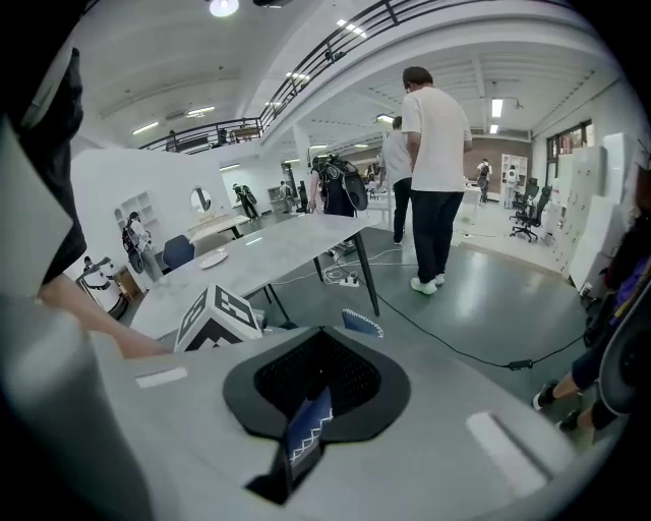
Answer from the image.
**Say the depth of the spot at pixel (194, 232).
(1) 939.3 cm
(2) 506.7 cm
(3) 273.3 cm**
(3) 273.3 cm

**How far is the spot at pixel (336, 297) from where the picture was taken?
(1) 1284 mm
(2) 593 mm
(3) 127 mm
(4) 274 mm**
(1) 1284 mm

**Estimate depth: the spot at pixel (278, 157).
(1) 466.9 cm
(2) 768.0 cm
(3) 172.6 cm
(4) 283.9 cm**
(1) 466.9 cm

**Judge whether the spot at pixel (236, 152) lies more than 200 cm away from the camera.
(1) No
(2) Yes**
(2) Yes

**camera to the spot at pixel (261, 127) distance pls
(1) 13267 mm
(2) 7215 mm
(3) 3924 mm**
(3) 3924 mm

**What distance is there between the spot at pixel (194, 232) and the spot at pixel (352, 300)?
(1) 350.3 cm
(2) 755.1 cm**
(1) 350.3 cm

